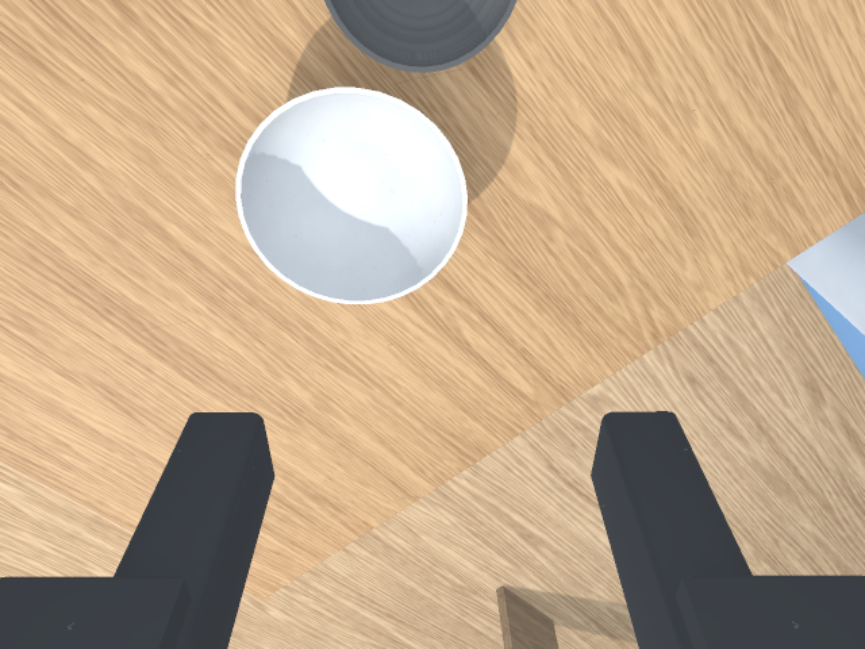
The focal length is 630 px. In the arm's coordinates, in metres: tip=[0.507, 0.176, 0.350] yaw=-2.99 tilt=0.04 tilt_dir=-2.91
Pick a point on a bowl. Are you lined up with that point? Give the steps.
Bowl: at (352, 195)
Spot straight below the gripper: (410, 60)
Offset right in the picture ≈ -0.041 m
Offset up in the picture ≈ -0.082 m
Picture right, in the arm's axes = (cos(yaw), sin(yaw)) = (cos(-2.99), sin(-2.99)) = (-0.989, -0.151)
Picture up, in the arm's axes = (-sin(yaw), cos(yaw)) = (0.151, -0.989)
Move = offset right · picture right + offset up · picture up = -0.041 · (-0.989, -0.151) + (-0.082) · (0.151, -0.989) = (0.028, 0.087) m
New position = tip + move = (0.507, 0.176) + (0.028, 0.087) = (0.535, 0.263) m
Length of the move = √(0.028² + 0.087²) = 0.091 m
Lined up (within 0.02 m)? 0.091 ≥ 0.02, so no
